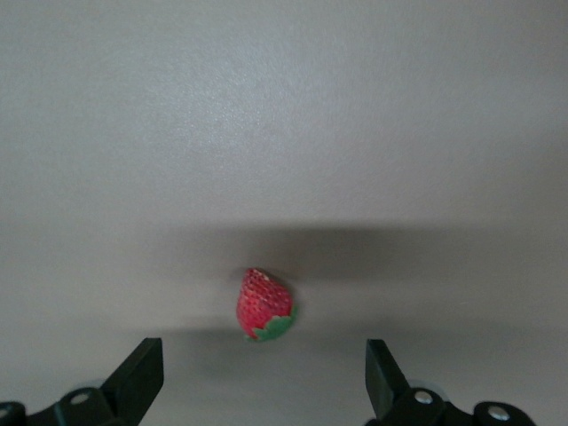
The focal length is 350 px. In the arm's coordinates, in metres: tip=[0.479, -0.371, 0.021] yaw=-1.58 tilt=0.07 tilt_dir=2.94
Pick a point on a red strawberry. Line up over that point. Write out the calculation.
Red strawberry: at (264, 310)
Spot straight below the gripper: (266, 337)
Error right in the image ≈ 0.000 m
Error up in the image ≈ 0.015 m
Image right, in the arm's axes = (cos(yaw), sin(yaw)) = (cos(-1.58), sin(-1.58)) = (-0.009, -1.000)
Image up, in the arm's axes = (-sin(yaw), cos(yaw)) = (1.000, -0.009)
Move = error right × image right + error up × image up = 0.000 × (-0.009, -1.000) + 0.015 × (1.000, -0.009) = (0.015, 0.000) m
New position = tip + move = (0.479, -0.371) + (0.015, 0.000) = (0.494, -0.371) m
Distance to move = √(0.015² + 0.000²) = 0.015 m
Lined up before moving (within 0.02 m)? 0.015 < 0.02, so yes
